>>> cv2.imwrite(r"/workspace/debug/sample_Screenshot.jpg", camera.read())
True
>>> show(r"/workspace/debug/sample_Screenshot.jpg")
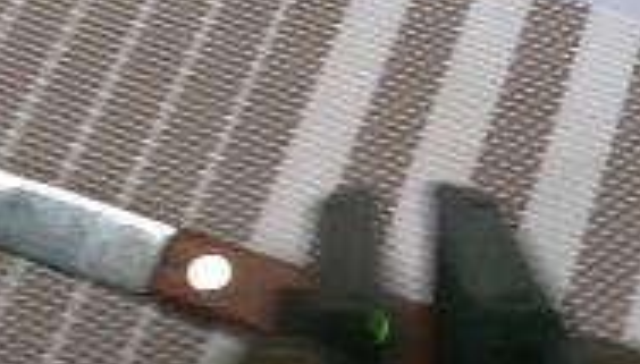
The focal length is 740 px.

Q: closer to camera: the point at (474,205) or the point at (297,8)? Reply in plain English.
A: For the point at (474,205) versus the point at (297,8), closer to the camera is the point at (474,205).
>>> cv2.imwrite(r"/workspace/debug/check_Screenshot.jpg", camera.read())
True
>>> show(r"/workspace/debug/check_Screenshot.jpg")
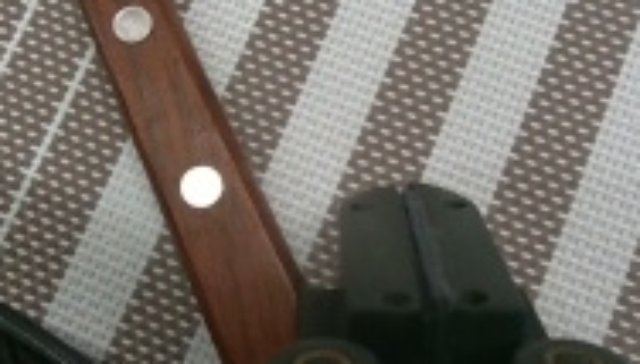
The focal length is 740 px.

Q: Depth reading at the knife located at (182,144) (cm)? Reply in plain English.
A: From the lens, the knife located at (182,144) is about 10.7 centimetres away.
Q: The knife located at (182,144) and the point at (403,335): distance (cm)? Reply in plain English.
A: Straight-line distance, the knife located at (182,144) to the point at (403,335): 4.9 centimetres.
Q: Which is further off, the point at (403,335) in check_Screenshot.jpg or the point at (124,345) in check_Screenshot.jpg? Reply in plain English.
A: Seen from the camera, of the point at (403,335) in check_Screenshot.jpg and the point at (124,345) in check_Screenshot.jpg the further one is the point at (124,345) in check_Screenshot.jpg.
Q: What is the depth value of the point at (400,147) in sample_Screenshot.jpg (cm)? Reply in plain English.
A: From the look of it, the point at (400,147) in sample_Screenshot.jpg is 14.1 centimetres from the camera.
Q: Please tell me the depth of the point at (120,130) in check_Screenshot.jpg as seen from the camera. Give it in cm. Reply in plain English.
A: Looking through the camera, the point at (120,130) in check_Screenshot.jpg is about 11.9 centimetres away.
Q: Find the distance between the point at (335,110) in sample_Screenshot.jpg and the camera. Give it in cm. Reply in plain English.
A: From where the picture was taken, the point at (335,110) in sample_Screenshot.jpg is about 14.3 centimetres away.
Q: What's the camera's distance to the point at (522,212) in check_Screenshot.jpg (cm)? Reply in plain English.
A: The camera sees the point at (522,212) in check_Screenshot.jpg at a depth of 11.3 centimetres.
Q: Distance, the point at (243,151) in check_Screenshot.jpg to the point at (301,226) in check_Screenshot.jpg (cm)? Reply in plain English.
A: Between the point at (243,151) in check_Screenshot.jpg and the point at (301,226) in check_Screenshot.jpg, the distance is 1.5 centimetres.
